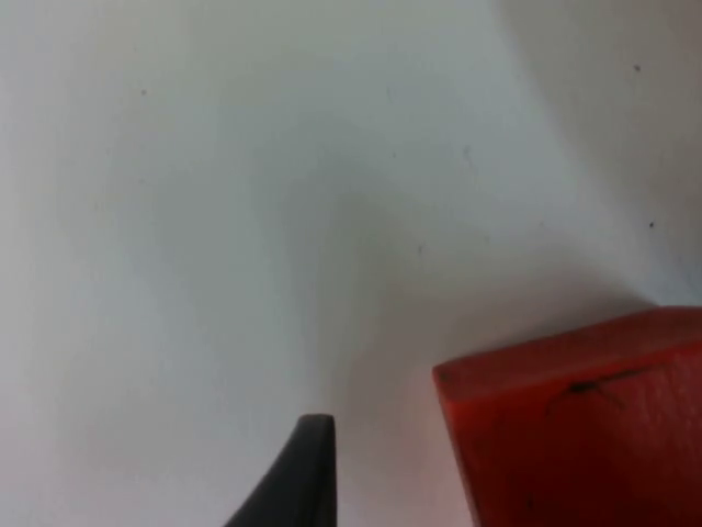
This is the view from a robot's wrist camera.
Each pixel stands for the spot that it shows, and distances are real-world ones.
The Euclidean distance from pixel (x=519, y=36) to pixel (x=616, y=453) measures 0.092 m.
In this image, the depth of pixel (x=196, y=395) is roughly 0.147 m.
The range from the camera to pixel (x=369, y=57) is 0.147 m.
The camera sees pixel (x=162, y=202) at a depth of 0.149 m.
